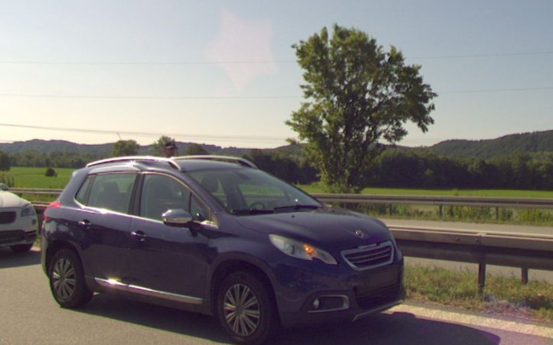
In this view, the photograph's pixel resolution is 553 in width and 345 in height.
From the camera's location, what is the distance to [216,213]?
5.72 metres

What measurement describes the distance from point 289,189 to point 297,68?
25422mm

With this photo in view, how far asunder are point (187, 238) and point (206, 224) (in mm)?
250

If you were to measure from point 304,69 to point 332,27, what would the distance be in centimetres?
231

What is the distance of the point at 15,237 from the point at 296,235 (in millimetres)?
7282

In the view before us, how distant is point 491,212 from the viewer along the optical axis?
2447 cm

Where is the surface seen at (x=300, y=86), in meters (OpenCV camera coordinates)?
(1.15, -3.95, 31.68)

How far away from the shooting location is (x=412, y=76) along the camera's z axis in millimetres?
30940

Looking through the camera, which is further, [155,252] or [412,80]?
[412,80]

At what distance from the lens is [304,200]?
6.68 metres

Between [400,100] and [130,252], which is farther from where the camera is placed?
[400,100]

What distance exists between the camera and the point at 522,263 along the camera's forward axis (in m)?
6.62

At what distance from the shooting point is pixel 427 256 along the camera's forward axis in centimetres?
737

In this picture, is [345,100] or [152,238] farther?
[345,100]

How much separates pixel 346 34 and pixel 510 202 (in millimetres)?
13756

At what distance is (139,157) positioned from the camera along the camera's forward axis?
269 inches

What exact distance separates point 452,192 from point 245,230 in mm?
20822

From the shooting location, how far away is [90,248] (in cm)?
669

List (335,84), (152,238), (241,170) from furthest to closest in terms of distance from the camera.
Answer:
(335,84) → (241,170) → (152,238)

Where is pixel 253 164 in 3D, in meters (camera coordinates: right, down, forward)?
(-0.24, -0.09, 7.18)

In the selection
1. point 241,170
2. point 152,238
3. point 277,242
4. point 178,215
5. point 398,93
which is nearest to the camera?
point 277,242

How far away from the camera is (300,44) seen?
3192 centimetres

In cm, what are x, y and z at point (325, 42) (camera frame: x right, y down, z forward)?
(226, -581, 3071)
